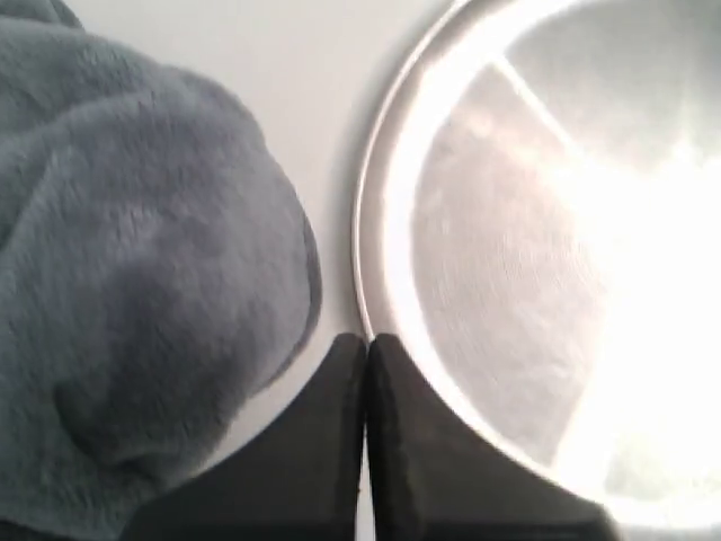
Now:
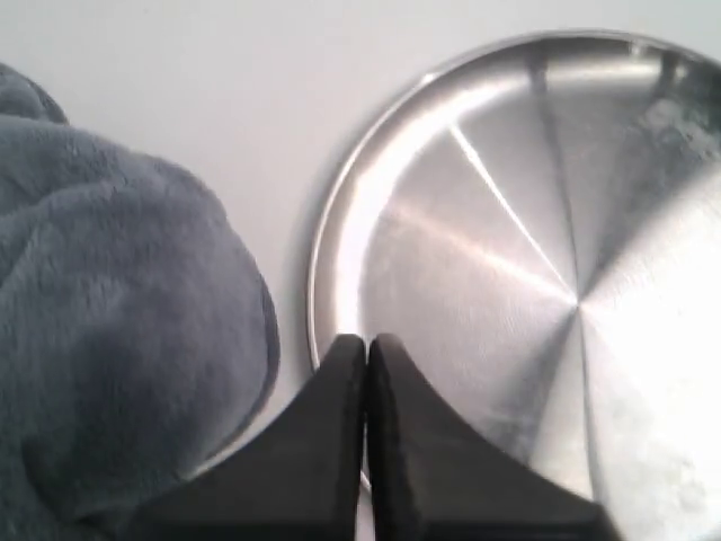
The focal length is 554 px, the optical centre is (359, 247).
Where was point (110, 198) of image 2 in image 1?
[136, 115]
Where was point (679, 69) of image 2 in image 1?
out of view
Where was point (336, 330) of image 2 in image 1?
[382, 267]
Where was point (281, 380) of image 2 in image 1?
[324, 317]
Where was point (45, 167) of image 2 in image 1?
[62, 79]
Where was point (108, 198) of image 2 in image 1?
[134, 115]
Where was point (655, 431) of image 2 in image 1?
out of view
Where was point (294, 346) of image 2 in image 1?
[336, 283]
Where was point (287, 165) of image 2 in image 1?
[328, 82]
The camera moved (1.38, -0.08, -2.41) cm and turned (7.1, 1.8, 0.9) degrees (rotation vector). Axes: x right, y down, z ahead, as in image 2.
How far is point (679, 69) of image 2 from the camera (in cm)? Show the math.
Same point in image 1: out of view, so can't triangulate
Estimated depth ≈ 27.4 cm
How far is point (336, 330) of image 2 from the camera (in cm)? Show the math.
Same point in image 1: (382, 267)
Lens distortion: small
Corrected for the turn = (382, 267) rotated by (-7.1, -1.8, -0.9) degrees = (366, 336)
Shift in x = 366 − 336 = 30 px
Pixels from centre = 366 − 359 = 7 px
Depth = (focal length × move right − pixels from centre × move ahead) ÷ shift = (554 × 1.38 − 7 × (-2.41)) ÷ 30 = (764.52 − (-16.87)) ÷ 30 = 781.39 ÷ 30 = 26.0 cm
